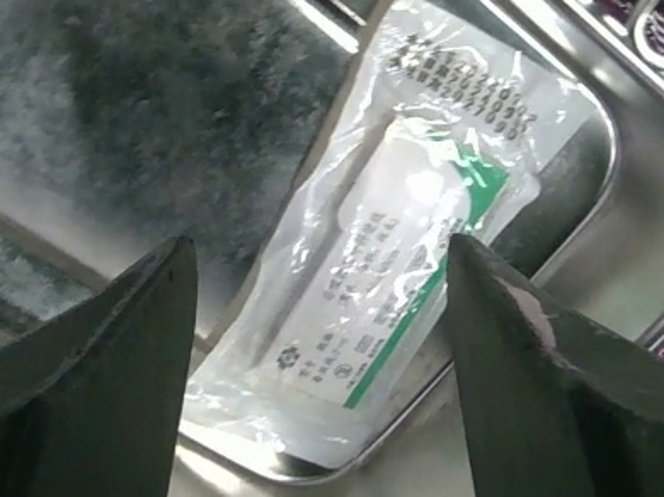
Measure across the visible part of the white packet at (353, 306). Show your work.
Real size: about 13.2 cm
Opposite edges: (275, 451), (498, 41)
Size in the image = sqrt((498 - 275)^2 + (451 - 41)^2) = 467 px
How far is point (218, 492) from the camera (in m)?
0.211
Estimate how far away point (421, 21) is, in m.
0.178
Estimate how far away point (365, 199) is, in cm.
19.1
